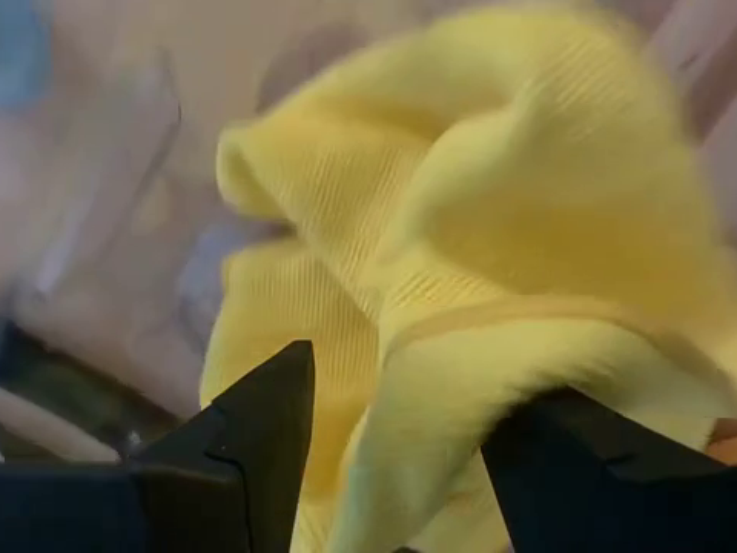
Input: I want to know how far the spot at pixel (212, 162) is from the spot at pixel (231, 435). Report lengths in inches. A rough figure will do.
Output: 7 inches
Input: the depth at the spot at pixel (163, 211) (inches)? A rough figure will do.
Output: 9 inches
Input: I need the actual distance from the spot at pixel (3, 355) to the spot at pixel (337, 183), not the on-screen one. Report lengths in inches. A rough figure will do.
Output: 8 inches
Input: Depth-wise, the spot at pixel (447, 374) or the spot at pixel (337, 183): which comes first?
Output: The spot at pixel (447, 374)
